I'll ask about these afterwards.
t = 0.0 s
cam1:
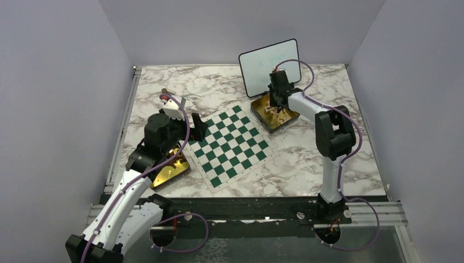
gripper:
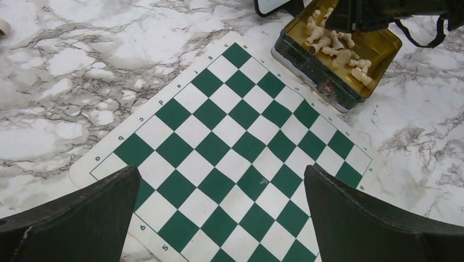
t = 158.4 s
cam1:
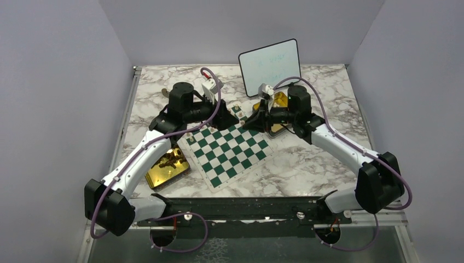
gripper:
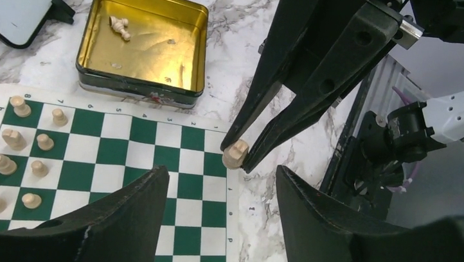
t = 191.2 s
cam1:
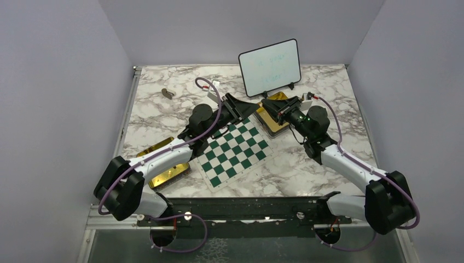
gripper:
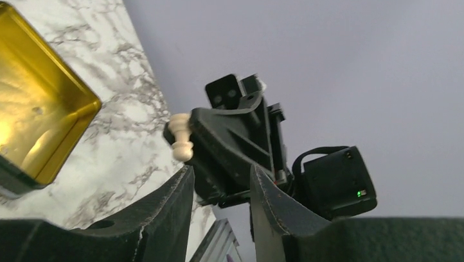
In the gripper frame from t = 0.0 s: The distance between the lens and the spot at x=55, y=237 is 3.1 inches.
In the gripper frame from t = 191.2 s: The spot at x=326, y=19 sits 25.1 inches from the camera.
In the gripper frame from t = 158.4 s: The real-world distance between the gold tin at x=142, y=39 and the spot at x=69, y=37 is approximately 4.1 inches.
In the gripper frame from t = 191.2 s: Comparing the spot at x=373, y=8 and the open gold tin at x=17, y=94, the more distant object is the spot at x=373, y=8.
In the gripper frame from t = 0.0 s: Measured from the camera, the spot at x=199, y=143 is 15.2 inches away.
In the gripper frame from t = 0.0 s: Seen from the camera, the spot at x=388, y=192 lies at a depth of 17.1 inches.
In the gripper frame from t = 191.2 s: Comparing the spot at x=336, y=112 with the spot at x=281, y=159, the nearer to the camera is the spot at x=281, y=159.
